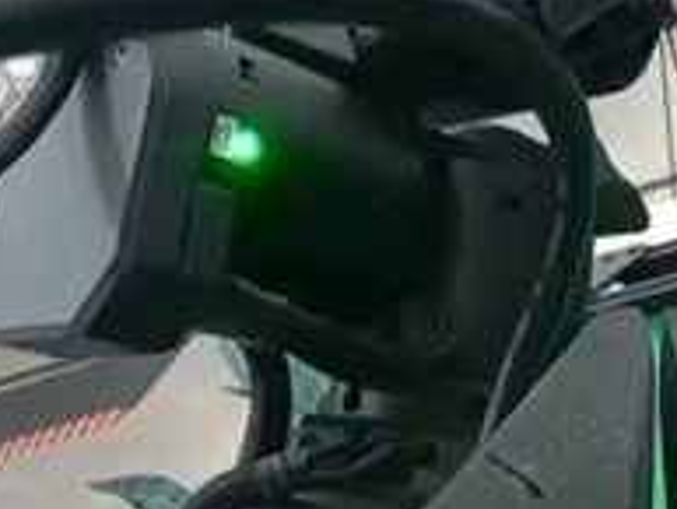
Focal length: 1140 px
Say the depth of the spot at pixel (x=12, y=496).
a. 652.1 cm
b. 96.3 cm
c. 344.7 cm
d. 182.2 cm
c. 344.7 cm
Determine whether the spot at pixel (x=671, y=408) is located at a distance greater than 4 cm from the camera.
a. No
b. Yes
b. Yes
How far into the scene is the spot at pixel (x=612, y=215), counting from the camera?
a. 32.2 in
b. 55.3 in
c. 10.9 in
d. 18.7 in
c. 10.9 in
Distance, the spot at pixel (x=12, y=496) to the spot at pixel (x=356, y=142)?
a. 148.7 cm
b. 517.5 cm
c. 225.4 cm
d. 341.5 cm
d. 341.5 cm
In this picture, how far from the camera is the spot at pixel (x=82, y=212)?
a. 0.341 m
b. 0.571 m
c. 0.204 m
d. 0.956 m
c. 0.204 m
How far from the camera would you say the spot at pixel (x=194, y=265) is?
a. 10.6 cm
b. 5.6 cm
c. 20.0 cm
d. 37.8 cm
c. 20.0 cm
